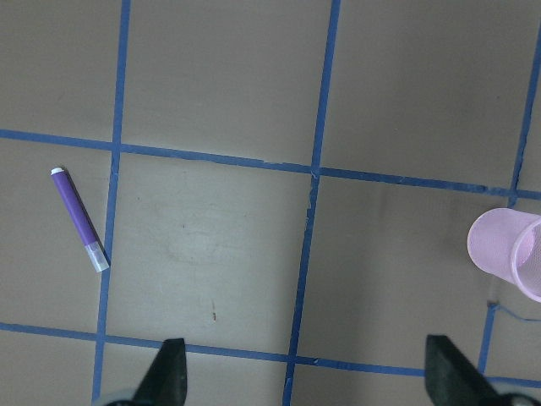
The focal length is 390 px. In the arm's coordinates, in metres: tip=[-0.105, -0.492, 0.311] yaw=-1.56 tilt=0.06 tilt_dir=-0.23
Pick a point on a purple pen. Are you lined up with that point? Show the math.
Purple pen: at (59, 175)
Going straight down, the gripper lands at: (281, 236)
Error right in the image ≈ -0.261 m
Error up in the image ≈ 0.080 m
Image right, in the arm's axes = (cos(yaw), sin(yaw)) = (cos(-1.56), sin(-1.56)) = (0.011, -1.000)
Image up, in the arm's axes = (-sin(yaw), cos(yaw)) = (1.000, 0.011)
Move = error right * image right + error up * image up = -0.261 * (0.011, -1.000) + 0.080 * (1.000, 0.011) = (0.077, 0.262) m
New position = tip + move = (-0.105, -0.492) + (0.077, 0.262) = (-0.028, -0.230) m
Distance to move = sqrt(0.077^2 + 0.262^2) = 0.273 m
Lined up (within 0.02 m)? 0.273 >= 0.02, so no
